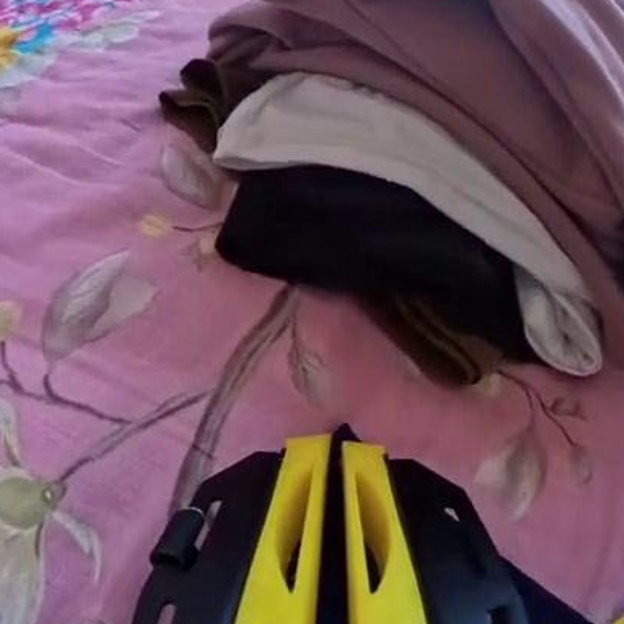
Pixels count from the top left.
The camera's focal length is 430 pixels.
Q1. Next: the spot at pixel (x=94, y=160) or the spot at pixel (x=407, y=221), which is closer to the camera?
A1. The spot at pixel (x=407, y=221).

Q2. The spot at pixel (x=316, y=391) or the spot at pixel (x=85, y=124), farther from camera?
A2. The spot at pixel (x=85, y=124).

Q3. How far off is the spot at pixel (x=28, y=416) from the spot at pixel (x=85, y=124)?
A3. Roughly 19 centimeters.

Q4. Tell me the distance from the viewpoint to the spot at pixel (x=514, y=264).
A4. Roughly 20 centimeters.

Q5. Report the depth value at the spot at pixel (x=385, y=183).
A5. Roughly 19 centimeters.

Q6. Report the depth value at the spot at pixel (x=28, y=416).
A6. Roughly 15 centimeters.

